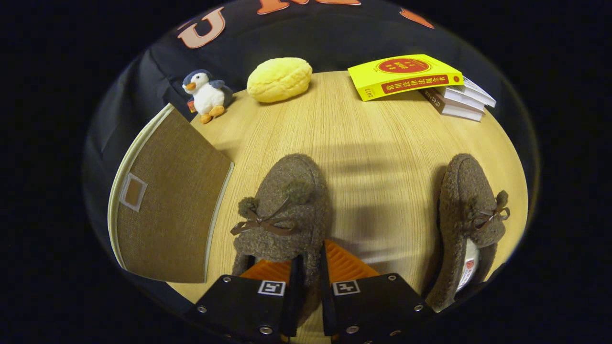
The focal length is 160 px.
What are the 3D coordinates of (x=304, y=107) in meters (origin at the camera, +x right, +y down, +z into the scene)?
(-0.013, -0.180, 0.315)

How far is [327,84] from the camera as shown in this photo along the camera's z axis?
0.357 meters

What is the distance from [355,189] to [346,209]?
0.032m

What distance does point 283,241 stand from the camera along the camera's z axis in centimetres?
10.6

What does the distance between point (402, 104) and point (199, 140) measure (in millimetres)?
381

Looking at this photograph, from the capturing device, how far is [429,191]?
0.546 feet

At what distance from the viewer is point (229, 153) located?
296mm

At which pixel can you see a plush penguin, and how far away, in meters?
(206, 95), 0.339 meters

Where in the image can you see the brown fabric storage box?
(167, 210)

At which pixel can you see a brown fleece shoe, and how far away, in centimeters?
(282, 210), 12.3 centimeters

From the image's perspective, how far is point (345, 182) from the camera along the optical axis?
0.679 ft

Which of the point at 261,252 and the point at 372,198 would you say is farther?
the point at 372,198

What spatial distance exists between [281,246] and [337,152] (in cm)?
17.8

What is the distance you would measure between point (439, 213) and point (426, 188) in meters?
0.045

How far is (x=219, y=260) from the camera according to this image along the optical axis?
18.1 cm

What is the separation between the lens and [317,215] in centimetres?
12.9

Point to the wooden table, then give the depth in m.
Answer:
(373, 157), 0.214 m

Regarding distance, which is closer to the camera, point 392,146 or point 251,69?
point 392,146

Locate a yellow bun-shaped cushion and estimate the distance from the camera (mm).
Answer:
(279, 79), 274 mm

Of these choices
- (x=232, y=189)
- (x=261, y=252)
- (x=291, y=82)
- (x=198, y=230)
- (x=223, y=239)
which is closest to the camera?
(x=261, y=252)

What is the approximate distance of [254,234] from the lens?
0.110 m

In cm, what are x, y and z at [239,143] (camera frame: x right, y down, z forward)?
(-15.2, -8.5, 30.4)
